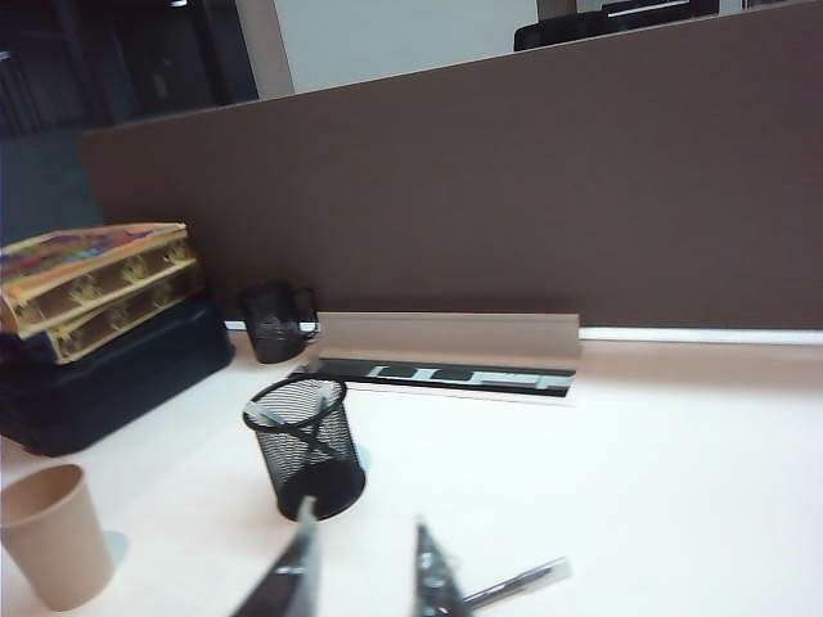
The approach-axis offset between the TCP and the pen container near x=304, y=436 is 289 millimeters.
The axial distance from the jaws to the beige paper cup is 211 millimeters.
To bring the tool in line with the beige paper cup, nudge it left.
The arm's lateral step to align the jaws with the pen container is 91 millimeters to the left.
